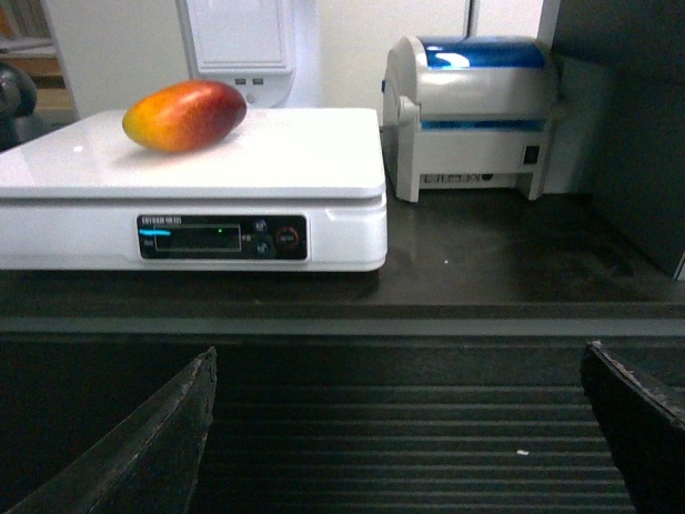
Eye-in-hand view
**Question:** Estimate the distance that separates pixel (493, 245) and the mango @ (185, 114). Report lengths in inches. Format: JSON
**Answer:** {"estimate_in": 12.0}

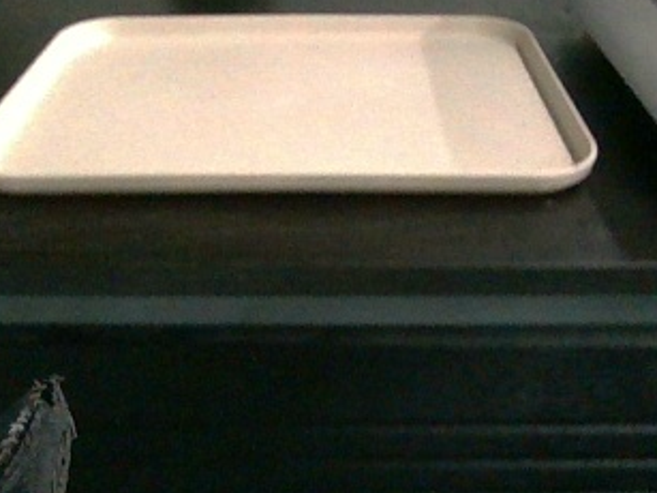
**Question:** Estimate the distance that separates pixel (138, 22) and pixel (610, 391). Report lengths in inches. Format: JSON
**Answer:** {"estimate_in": 15.1}

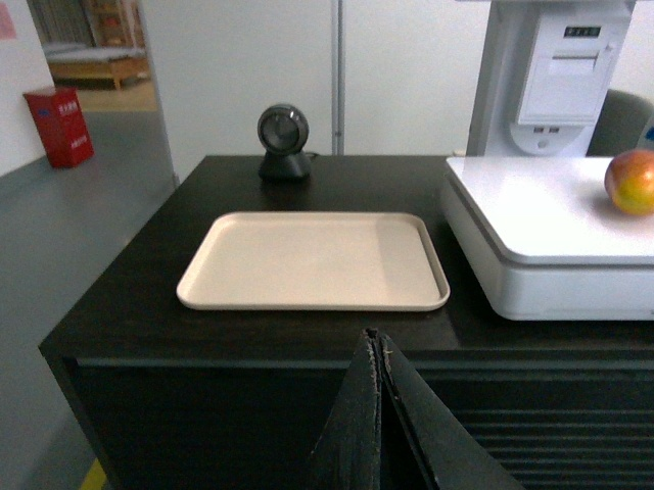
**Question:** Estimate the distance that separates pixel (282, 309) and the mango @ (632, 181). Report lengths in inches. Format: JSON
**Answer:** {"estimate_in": 15.1}

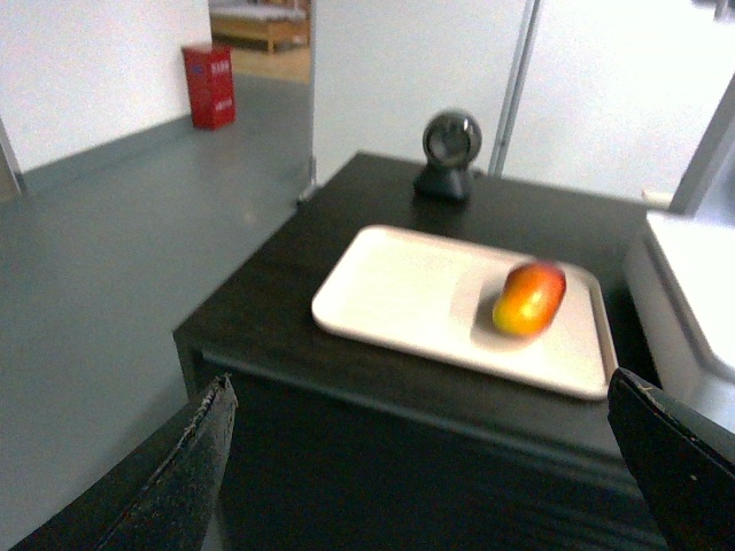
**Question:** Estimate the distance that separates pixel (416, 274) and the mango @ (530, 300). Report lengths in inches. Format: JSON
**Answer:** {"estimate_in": 5.9}

